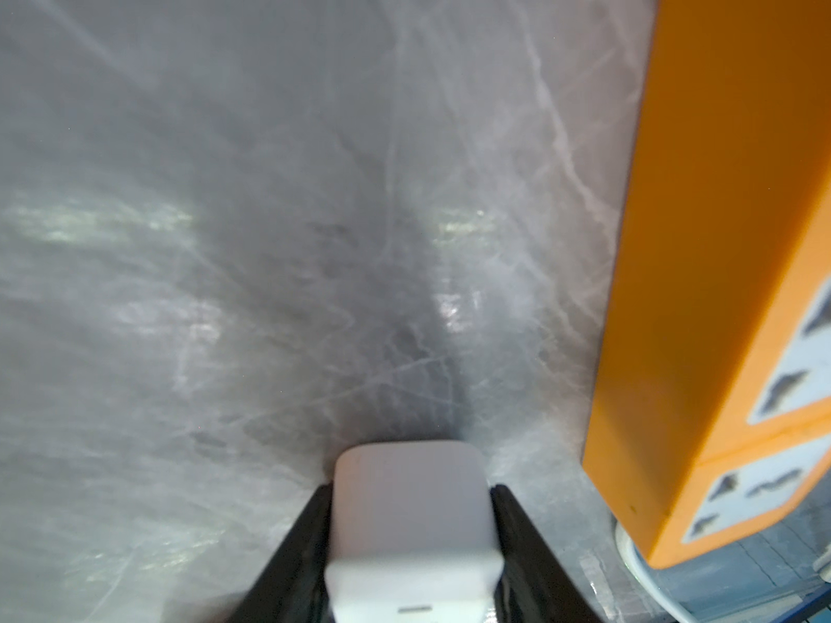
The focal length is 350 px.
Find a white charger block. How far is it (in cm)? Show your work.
Position in the image: (413, 567)
Edge pixels: (330, 531), (496, 531)
Apparent span = 496 - 330 = 166 px
Physical span ≈ 3.7 cm
Depth = focal length · physical span / apparent span = 350 · 3.7 / 166 = 7.8 cm
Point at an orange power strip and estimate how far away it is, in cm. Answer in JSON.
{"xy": [763, 340], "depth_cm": 5.5}
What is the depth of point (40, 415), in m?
0.068
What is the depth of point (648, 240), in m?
0.069
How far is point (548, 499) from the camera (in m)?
0.133
